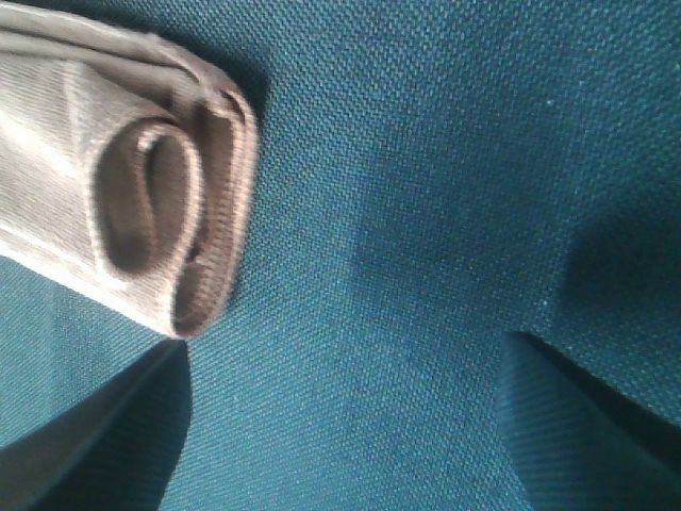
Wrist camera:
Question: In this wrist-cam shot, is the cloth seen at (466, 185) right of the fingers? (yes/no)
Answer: Yes.

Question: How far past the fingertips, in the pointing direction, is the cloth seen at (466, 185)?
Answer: 0.038 meters.

